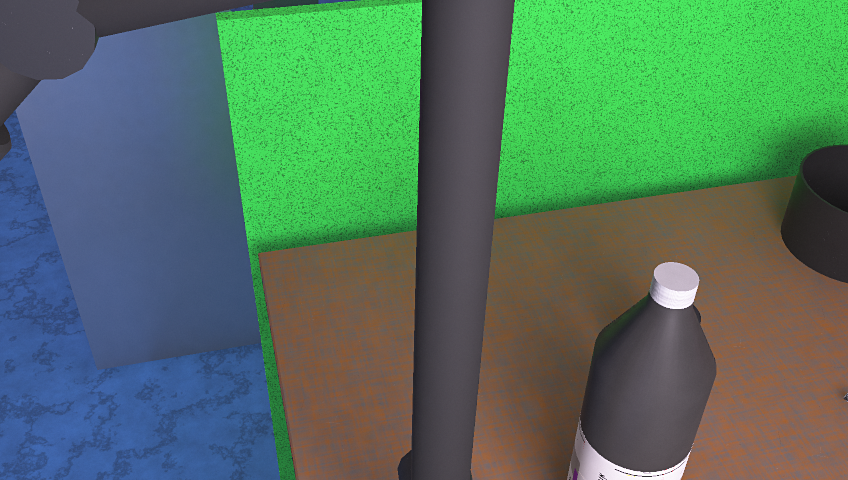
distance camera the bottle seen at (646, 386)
60.4 cm.
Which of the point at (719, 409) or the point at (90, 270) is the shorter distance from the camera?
The point at (719, 409).
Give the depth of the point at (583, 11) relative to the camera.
104.7 cm.
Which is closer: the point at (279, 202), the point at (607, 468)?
The point at (607, 468).
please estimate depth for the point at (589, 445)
67.2 cm.
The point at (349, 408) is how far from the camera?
89.3 cm.
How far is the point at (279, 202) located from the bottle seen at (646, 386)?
62.4 cm.
